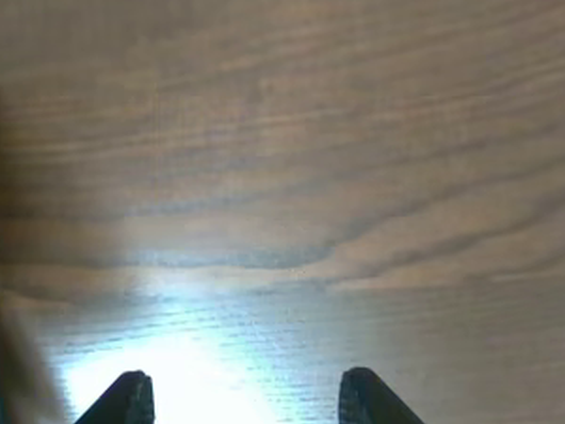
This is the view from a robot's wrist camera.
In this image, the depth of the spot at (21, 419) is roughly 34 cm.
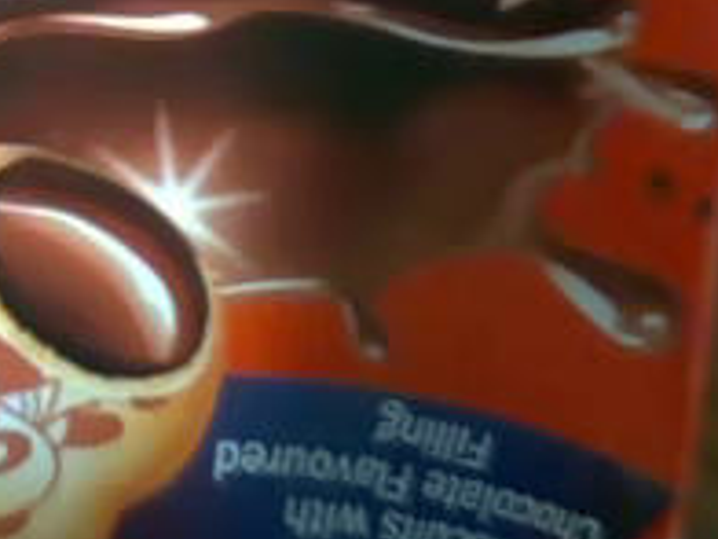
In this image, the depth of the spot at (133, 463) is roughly 7 cm.
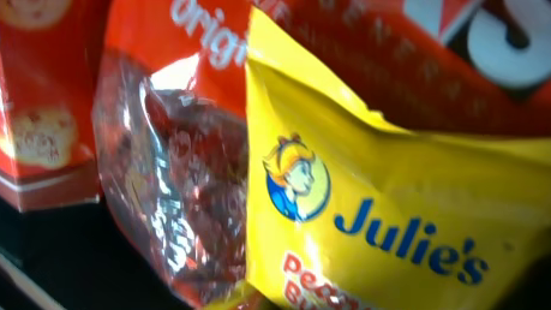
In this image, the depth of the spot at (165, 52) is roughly 9 cm.
